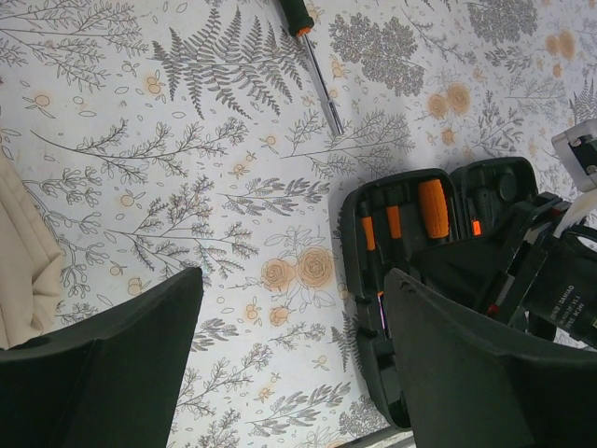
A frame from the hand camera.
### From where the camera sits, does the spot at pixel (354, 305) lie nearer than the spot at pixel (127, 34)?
No

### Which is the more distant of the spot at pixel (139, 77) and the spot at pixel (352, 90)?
My answer is the spot at pixel (352, 90).

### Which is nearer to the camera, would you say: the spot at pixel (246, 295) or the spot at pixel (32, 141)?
The spot at pixel (32, 141) is the nearer one.

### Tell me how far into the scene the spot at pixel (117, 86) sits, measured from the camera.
Maybe 27.9 cm.

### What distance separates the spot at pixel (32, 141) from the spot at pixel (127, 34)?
Approximately 11.0 cm.

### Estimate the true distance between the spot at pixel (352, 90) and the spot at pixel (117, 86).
Estimated: 22.3 cm.

